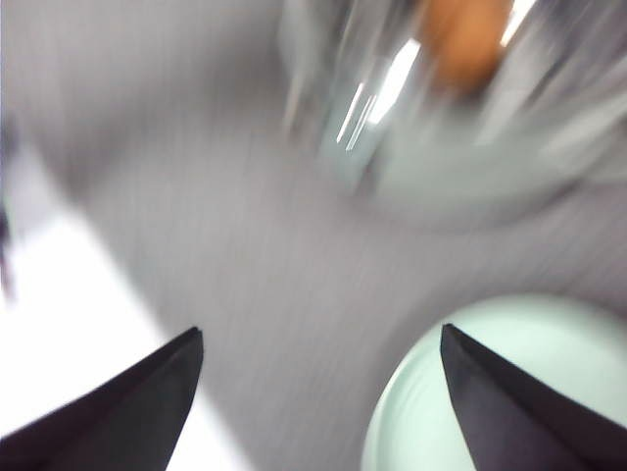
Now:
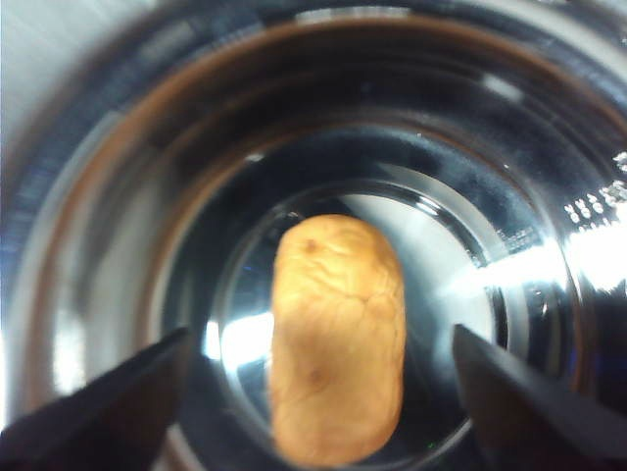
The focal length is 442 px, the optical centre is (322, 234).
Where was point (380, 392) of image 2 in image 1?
[473, 36]
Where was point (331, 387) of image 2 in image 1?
[449, 39]
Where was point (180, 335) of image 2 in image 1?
on the gripper
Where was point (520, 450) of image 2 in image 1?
on the gripper
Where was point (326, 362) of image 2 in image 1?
[443, 30]
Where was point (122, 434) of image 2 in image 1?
on the gripper
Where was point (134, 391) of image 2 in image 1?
on the gripper
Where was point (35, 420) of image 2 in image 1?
on the gripper
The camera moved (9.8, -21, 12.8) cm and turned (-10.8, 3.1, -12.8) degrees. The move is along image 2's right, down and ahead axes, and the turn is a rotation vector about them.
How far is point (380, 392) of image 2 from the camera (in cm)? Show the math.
In image 1: (473, 36)
Lens distortion: small
Without the rotation = (473, 36) rotated by (10.8, -3.1, 12.8) degrees = (514, -27)
Parallax in y = -27 - 392 = -419 px
Pixels from centre = -27 - 234 = -261 px
Depth = (focal length · move down - pixels from centre · move ahead) / parallax = (442 · (-21) - (-261) · 12.8) / (-419) = (-9282 - (-3340.8)) / (-419) = -5941.2 / (-419) = 14.2 cm
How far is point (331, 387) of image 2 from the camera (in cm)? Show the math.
In image 1: (449, 39)
Lens distortion: small
Without the rotation = (449, 39) rotated by (10.8, -3.1, 12.8) degrees = (488, -31)
Parallax in y = -31 - 387 = -418 px
Pixels from centre = -31 - 234 = -265 px
Depth = (focal length · move down - pixels from centre · move ahead) / parallax = (442 · (-21) - (-265) · 12.8) / (-418) = (-9282 - (-3392)) / (-418) = -5890 / (-418) = 14.1 cm
